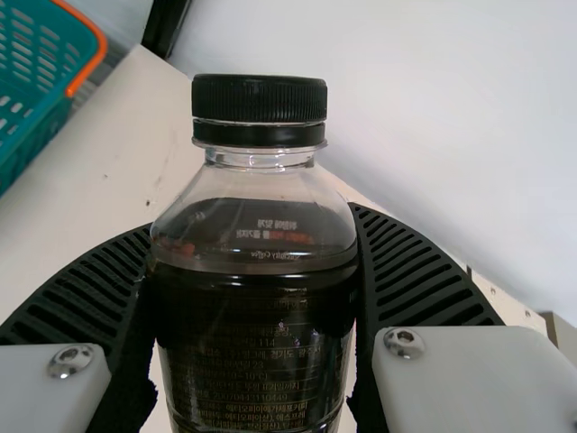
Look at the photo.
Input: Length of the black cap @ x=245, y=99 (longest side)? No need to be exact.
Output: 4 cm or so.
Input: closer one? the bottle @ x=251, y=284 / the basket @ x=52, y=47
Output: The bottle, by the look of it.
Input: Does the black cap @ x=245, y=99 measure less than 3.4 cm from side to side?
Output: Yes
